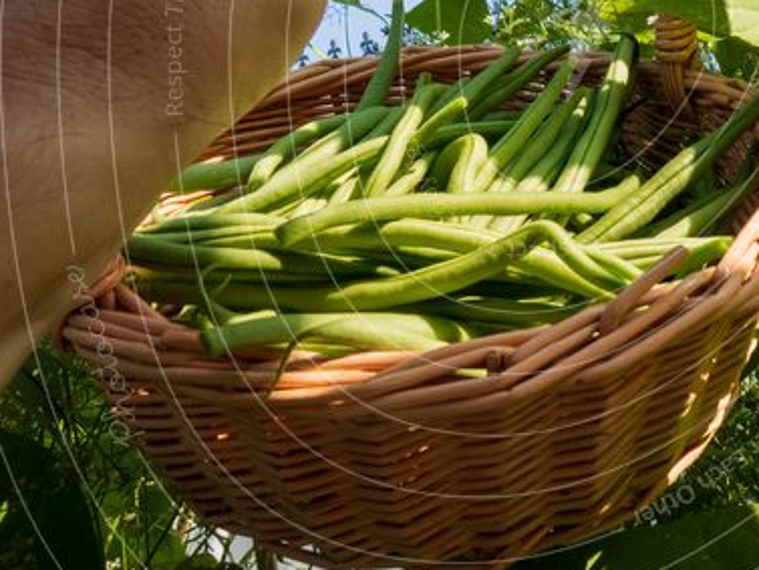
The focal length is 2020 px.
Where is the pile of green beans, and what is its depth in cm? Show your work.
Position in the image: (435, 216)
Endpoints: (133, 270), (755, 168)
Span in the image = sqrt((755 - 133)^2 + (270 - 168)^2) = 630 px
Actual span: about 21.4 cm
Distance from the camera = focal length * actual span / span in the image = 2020 * 21.4 / 630 = 68.6 cm
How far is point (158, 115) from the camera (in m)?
0.563
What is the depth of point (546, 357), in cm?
60.2
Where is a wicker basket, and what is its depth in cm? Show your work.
Position in the image: (468, 399)
Endpoints: (268, 544), (697, 73)
Span in the image = sqrt((697 - 268)^2 + (544 - 73)^2) = 637 px
Actual span: about 20.1 cm
Distance from the camera = focal length * actual span / span in the image = 2020 * 20.1 / 637 = 63.7 cm
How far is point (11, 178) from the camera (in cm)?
54.1
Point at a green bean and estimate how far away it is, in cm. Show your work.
Position in the image: (447, 208)
Endpoints: (278, 228), (633, 192)
Span in the image = sqrt((633 - 278)^2 + (228 - 192)^2) = 357 px
Actual span: about 12.0 cm
Distance from the camera = focal length * actual span / span in the image = 2020 * 12.0 / 357 = 67.9 cm
